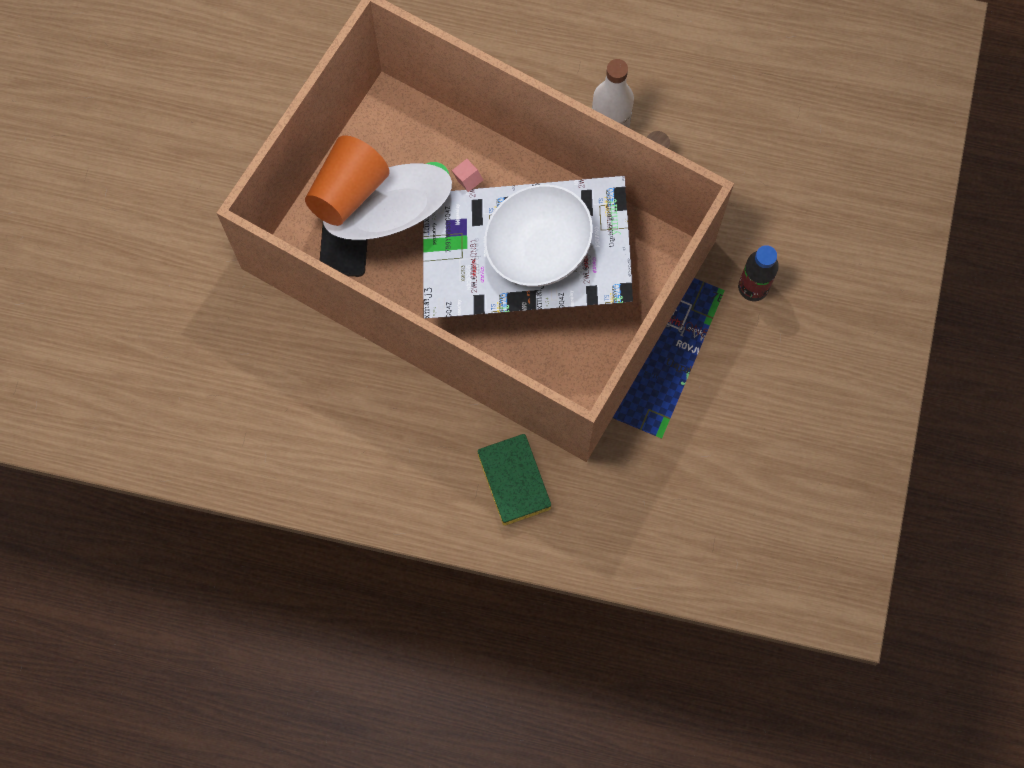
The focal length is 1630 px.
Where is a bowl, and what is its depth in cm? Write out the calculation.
Location: (538, 235)
Endpoints: (485, 236), (591, 236)
Apparent size = 591 - 485 = 106 px
Real size ≈ 15.1 cm
Depth = focal length · real size / apparent size = 1630 · 15.1 / 106 = 232.2 cm
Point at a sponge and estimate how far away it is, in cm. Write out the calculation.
Location: (514, 479)
Endpoints: (501, 442), (527, 516)
Apparent size = √((527 - 501)² + (516 - 442)²) = 78 px
Real size ≈ 11.5 cm
Depth = focal length · real size / apparent size = 1630 · 11.5 / 78 = 240.3 cm
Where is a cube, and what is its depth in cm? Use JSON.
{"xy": [467, 175], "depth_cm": 238.1}
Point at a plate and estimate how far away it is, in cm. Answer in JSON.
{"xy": [397, 202], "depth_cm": 240.3}
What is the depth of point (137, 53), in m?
2.581
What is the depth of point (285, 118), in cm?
230.8
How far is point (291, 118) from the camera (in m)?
2.312
